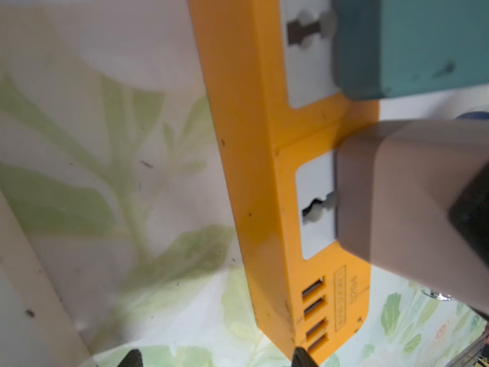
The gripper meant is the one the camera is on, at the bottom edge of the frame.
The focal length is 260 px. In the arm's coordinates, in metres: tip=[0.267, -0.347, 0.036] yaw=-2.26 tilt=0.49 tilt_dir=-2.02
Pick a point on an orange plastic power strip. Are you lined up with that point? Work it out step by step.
Orange plastic power strip: pixel (309, 296)
Going straight down, the gripper lands at: (192, 318)
Offset right in the image ~ 0.041 m
Offset up in the image ~ 0.015 m
Image right, in the arm's axes = (cos(yaw), sin(yaw)) = (cos(-2.26), sin(-2.26)) = (-0.636, -0.772)
Image up, in the arm's axes = (-sin(yaw), cos(yaw)) = (0.772, -0.636)
Move = offset right * image right + offset up * image up = 0.041 * (-0.636, -0.772) + 0.015 * (0.772, -0.636) = (-0.014, -0.041) m
Target = tip + move = (0.267, -0.347) + (-0.014, -0.041) = (0.253, -0.388) m
Distance to move = sqrt((-0.014)**2 + (-0.041)**2) = 0.043 m
Lined up (within 0.02 m)? 0.043 >= 0.02, so no
